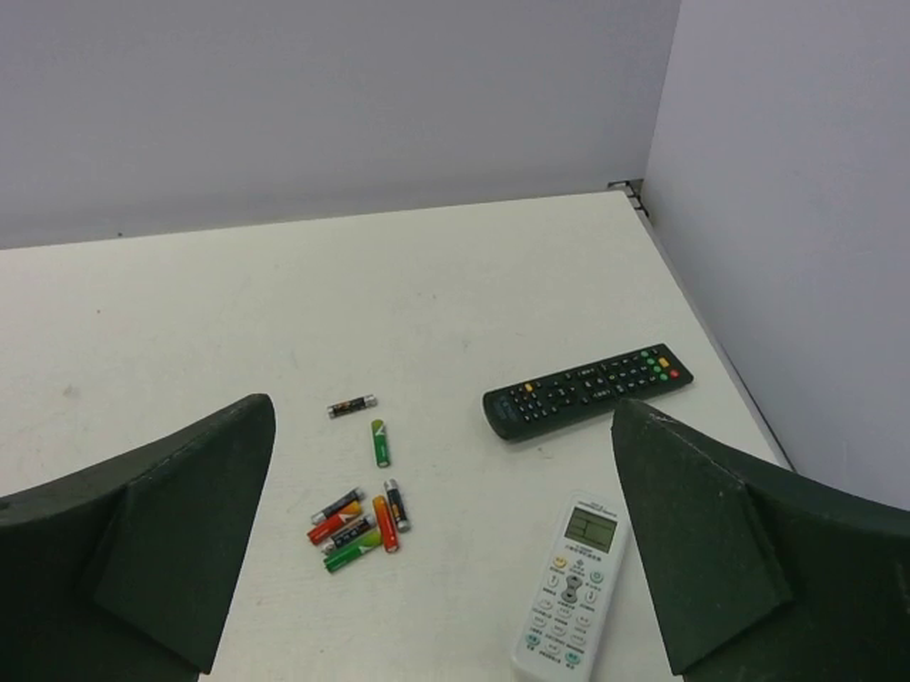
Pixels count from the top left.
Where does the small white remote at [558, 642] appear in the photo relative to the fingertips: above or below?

below

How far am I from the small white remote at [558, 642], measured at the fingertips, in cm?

26 cm

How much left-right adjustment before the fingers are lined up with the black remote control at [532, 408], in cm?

7 cm to the right

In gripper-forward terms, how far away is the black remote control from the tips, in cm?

17 cm

